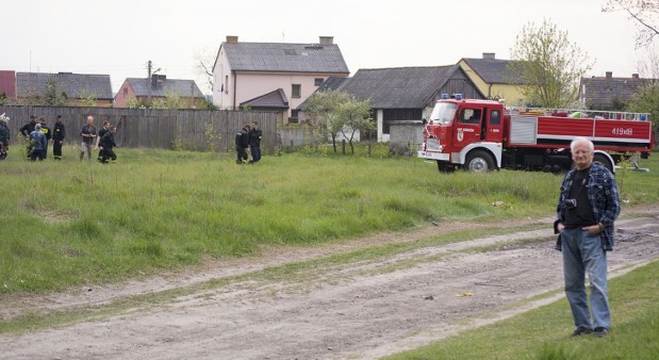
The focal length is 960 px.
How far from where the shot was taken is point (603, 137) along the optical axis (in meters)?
35.8

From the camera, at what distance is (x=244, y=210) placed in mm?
19490

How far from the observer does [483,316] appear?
11.9 metres

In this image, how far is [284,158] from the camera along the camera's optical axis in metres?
41.7

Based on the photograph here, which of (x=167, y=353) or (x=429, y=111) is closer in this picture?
(x=167, y=353)

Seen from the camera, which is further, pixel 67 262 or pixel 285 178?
pixel 285 178

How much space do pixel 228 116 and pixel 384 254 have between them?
102 ft

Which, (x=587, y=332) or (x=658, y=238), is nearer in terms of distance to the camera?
(x=587, y=332)

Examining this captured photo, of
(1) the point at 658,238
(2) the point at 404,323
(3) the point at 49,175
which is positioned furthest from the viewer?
(3) the point at 49,175

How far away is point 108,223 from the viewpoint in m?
16.9

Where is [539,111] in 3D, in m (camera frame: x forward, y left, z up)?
(35.63, -7.82, 2.56)

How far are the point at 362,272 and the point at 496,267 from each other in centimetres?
246

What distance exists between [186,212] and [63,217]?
2.39m

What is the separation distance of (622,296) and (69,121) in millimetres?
37591

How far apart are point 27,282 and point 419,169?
2046 centimetres

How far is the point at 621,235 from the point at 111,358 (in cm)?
1415

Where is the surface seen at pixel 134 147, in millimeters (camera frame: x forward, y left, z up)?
(47120, 9597, 1600)

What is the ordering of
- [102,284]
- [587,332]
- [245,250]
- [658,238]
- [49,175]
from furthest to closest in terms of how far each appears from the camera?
[49,175] > [658,238] > [245,250] > [102,284] > [587,332]

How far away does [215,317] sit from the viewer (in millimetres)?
11583

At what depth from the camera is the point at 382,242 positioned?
19.2 metres

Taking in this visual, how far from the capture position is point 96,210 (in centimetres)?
1765

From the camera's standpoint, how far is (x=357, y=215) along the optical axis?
68.4ft

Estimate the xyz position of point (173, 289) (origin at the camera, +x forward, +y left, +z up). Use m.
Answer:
(13.89, 2.27, -1.58)
